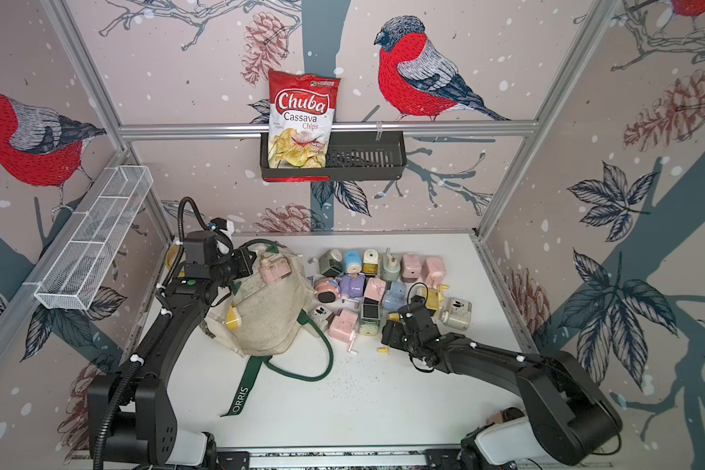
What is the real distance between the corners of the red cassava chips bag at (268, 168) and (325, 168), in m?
0.158
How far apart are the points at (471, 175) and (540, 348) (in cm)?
57.5
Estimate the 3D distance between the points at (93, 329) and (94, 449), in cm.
52.6
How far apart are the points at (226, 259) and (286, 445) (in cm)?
47.3
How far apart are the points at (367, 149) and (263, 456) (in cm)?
86.2
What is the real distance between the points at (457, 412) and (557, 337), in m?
0.359
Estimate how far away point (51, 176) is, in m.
0.736
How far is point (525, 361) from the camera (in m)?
0.506
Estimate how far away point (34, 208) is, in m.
0.691
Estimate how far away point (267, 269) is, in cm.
102.8
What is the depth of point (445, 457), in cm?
75.2
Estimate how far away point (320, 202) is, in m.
1.193
